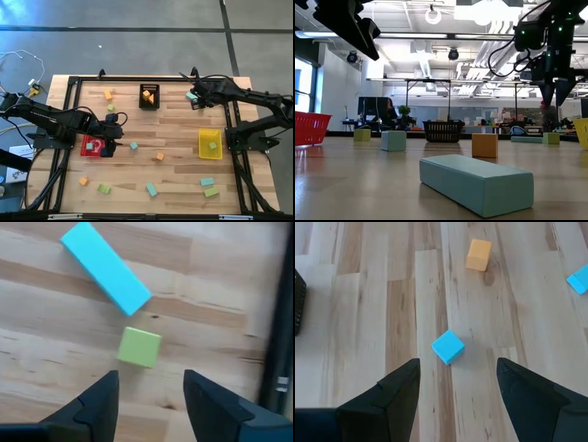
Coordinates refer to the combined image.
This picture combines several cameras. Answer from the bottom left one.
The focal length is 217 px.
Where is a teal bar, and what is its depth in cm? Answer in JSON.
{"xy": [105, 267], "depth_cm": 19.3}
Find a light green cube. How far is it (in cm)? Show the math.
Pixel: (139, 347)
Endpoints: (121, 342), (157, 353)
Apparent size = √((157 - 121)² + (353 - 342)²) = 38 px
Actual size ≈ 3.3 cm
Distance = focal length · actual size / apparent size = 217 · 3.3 / 38 = 18.8 cm
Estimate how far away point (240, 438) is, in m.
0.059
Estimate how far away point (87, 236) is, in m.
0.190
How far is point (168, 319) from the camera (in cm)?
21.8
